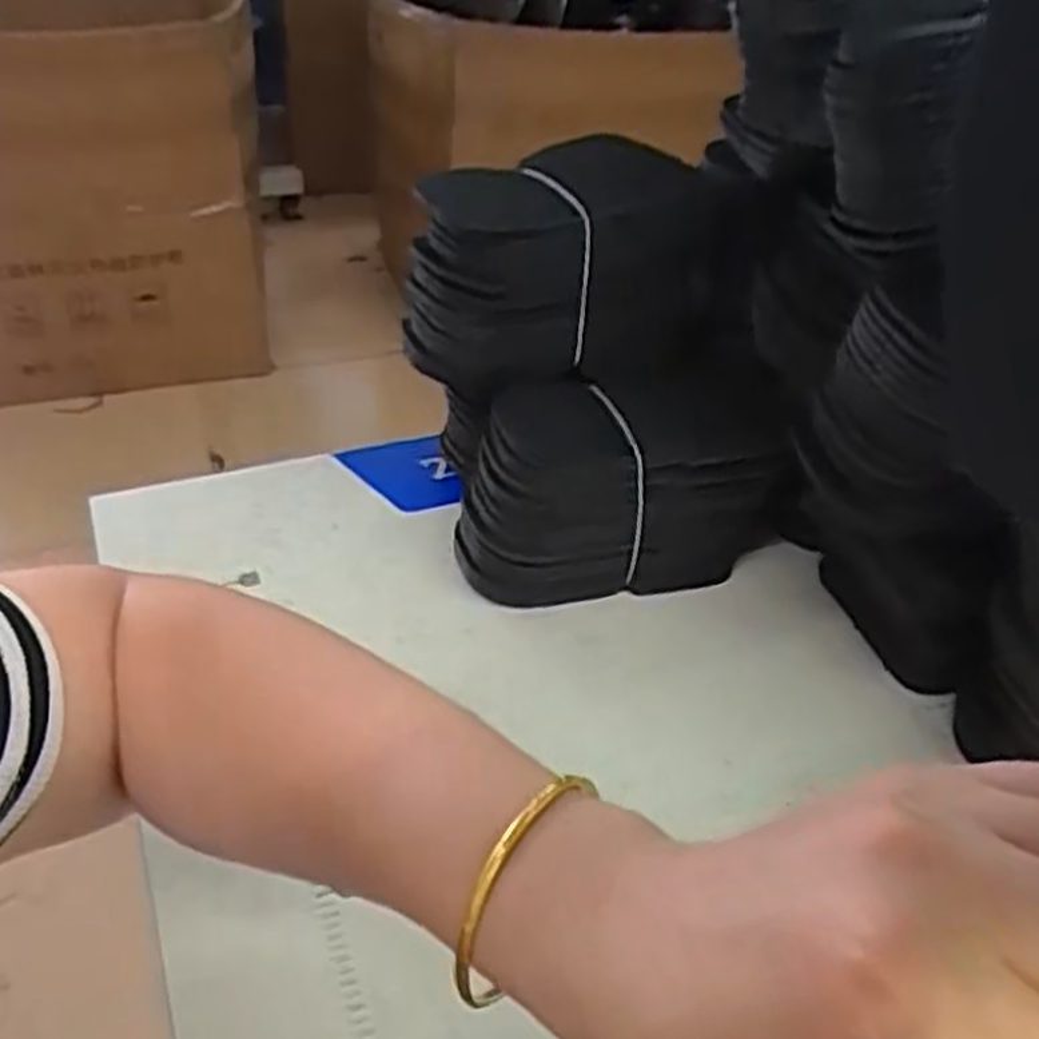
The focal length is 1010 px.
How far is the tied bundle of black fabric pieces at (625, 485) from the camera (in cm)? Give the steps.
Edge pixels: (461, 504), (796, 465)
True span ≈ 18.4 cm
Span in pixels = √((796 - 461)² + (504 - 465)²) = 337 px
Distance = focal length · true span / span in pixels = 1010 · 18.4 / 337 = 55.1 cm
